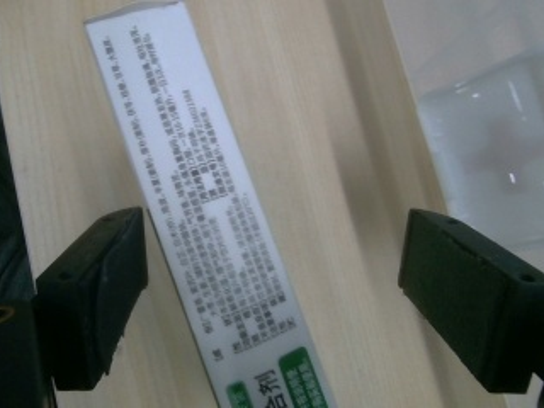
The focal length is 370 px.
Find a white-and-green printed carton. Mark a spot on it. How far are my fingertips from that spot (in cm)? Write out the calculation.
Where the fingertips would meet: pixel (268, 225), depth ≈ 11.2 cm
White-and-green printed carton: pixel (208, 199), depth ≈ 9.3 cm
Ahead = object depth - fingertip depth = 9.3 - 11.2 = -1.9 cm
Right of the fingertips ≈ -1.7 cm
Down from the fingertips ≈ -0.8 cm
Total distance = sqrt(ahead^2 + right^2 + down^2) = sqrt((-1.9)^2 + (-1.7)^2 + (-0.8)^2) = 2.7 cm
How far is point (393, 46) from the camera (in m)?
0.213
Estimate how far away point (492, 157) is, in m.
0.139
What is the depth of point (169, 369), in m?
0.175
